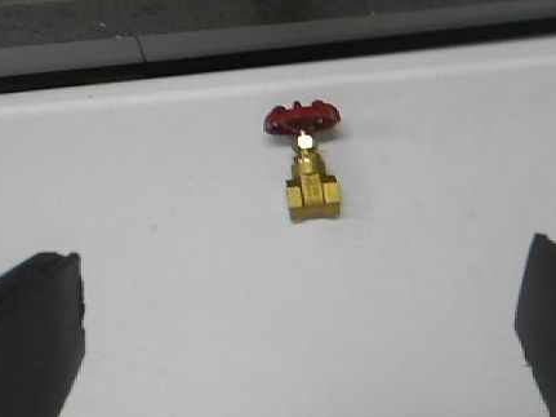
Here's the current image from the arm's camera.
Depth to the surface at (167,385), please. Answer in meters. 0.385 m
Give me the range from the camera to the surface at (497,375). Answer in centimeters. 38.0 cm
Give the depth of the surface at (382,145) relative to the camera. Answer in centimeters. 44.1 cm
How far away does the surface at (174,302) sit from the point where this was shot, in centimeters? 40.3 cm
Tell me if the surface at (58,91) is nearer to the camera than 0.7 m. yes
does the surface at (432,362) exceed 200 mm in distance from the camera yes
